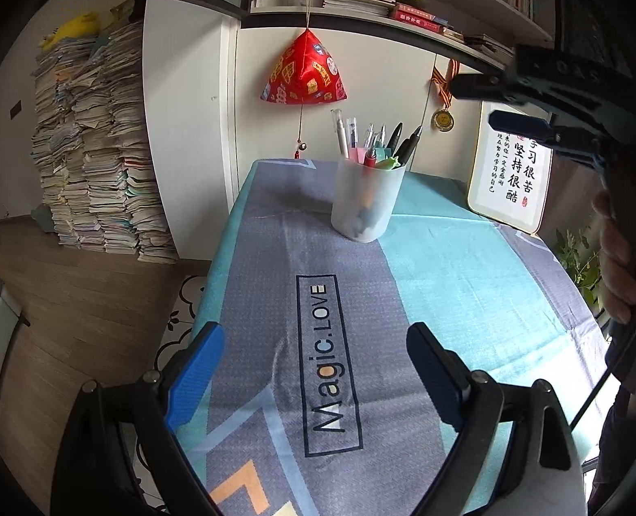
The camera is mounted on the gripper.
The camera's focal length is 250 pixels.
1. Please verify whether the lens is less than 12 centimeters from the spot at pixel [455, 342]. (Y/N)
N
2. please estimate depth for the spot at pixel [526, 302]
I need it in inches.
9.4 inches, roughly.
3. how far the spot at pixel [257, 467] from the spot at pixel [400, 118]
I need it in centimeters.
approx 74.3 centimeters
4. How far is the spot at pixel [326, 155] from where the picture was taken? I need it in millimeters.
Looks like 659 millimeters.
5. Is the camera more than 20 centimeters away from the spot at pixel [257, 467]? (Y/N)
N
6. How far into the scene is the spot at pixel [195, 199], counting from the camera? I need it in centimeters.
About 67.0 centimeters.
